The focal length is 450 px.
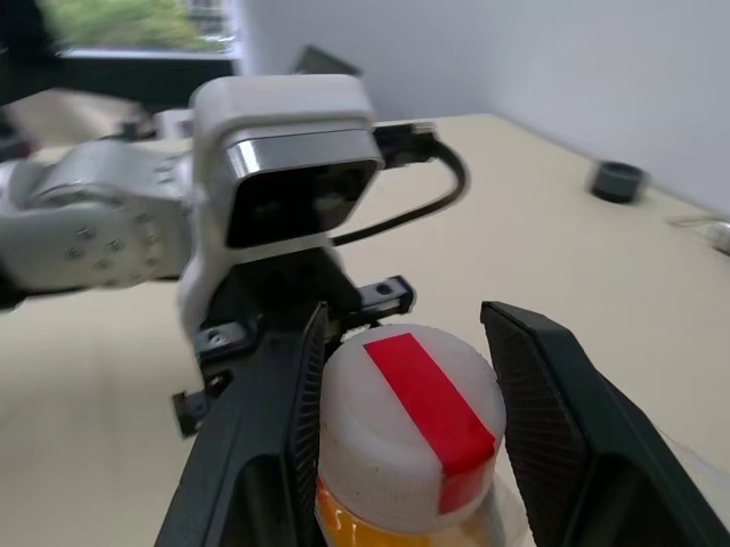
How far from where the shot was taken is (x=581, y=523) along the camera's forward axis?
64 mm

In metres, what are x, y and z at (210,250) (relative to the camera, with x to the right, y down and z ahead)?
(-0.050, -0.008, 0.149)

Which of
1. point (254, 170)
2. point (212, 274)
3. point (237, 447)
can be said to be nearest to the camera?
point (237, 447)

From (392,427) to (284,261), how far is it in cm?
9.0

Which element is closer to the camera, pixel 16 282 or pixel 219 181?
pixel 219 181

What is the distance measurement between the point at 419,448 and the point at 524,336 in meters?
0.027

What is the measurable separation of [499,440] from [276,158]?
80 mm

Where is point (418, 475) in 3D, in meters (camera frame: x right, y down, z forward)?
(0.010, 0.035, 0.077)

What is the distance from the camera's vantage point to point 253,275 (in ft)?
0.505

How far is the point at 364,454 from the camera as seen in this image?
3.13 inches

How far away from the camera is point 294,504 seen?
0.062m

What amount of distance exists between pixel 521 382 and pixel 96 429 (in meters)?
0.280

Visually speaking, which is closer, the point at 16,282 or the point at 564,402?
the point at 564,402

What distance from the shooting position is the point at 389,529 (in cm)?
8.9

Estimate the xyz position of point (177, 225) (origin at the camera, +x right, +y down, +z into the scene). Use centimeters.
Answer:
(-8.1, -2.1, 19.8)

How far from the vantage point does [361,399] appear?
0.283ft

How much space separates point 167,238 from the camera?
7.94 inches

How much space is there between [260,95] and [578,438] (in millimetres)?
103

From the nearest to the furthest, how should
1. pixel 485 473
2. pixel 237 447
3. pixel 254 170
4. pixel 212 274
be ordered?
1. pixel 237 447
2. pixel 485 473
3. pixel 254 170
4. pixel 212 274

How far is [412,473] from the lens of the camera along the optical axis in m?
0.077

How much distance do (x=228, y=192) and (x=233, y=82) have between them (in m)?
0.028

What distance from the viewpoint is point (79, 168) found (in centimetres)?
18.8

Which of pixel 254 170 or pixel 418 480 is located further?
pixel 254 170
